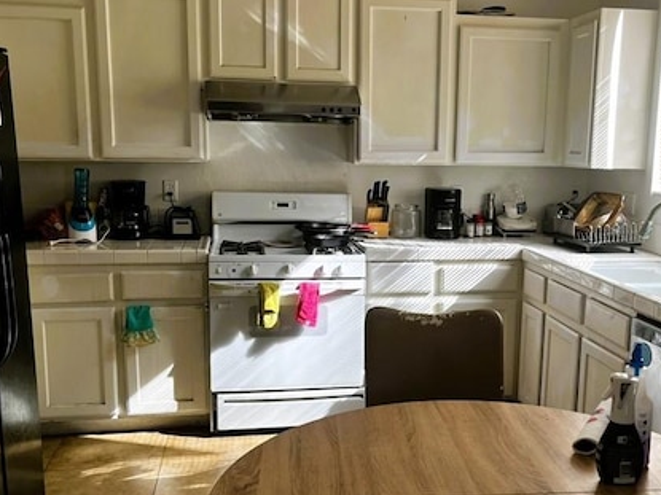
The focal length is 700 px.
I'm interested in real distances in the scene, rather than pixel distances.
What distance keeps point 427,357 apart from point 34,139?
2.40 m

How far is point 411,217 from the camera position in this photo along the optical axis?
3984 millimetres

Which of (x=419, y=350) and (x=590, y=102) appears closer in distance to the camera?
(x=419, y=350)

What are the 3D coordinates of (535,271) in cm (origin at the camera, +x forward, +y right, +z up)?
(347, 103, -12)

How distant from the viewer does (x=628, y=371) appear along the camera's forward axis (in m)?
1.41

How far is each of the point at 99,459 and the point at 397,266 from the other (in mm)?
1679

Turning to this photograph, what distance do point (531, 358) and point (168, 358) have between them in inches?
71.4

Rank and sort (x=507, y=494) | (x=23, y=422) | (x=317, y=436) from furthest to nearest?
1. (x=23, y=422)
2. (x=317, y=436)
3. (x=507, y=494)

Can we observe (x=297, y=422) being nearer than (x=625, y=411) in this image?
No

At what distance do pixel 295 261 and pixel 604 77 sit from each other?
5.84 ft

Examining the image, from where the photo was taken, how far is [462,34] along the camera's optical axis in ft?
12.1

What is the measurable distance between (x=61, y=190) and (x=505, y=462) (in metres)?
3.07

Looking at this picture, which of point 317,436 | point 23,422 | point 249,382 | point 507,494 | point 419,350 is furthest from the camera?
point 249,382

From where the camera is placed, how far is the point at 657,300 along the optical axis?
2374 millimetres

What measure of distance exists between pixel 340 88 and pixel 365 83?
15cm

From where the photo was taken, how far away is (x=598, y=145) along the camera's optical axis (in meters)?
3.51

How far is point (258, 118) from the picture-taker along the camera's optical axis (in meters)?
3.60

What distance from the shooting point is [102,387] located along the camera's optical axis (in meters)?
3.44

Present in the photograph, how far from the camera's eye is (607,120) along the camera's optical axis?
3448mm

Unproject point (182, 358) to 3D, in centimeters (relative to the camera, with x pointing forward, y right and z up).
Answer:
(348, -72, -54)

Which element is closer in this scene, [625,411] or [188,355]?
[625,411]

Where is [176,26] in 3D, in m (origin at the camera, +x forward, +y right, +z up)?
(3.49, -0.74, 1.07)

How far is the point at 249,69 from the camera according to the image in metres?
3.53
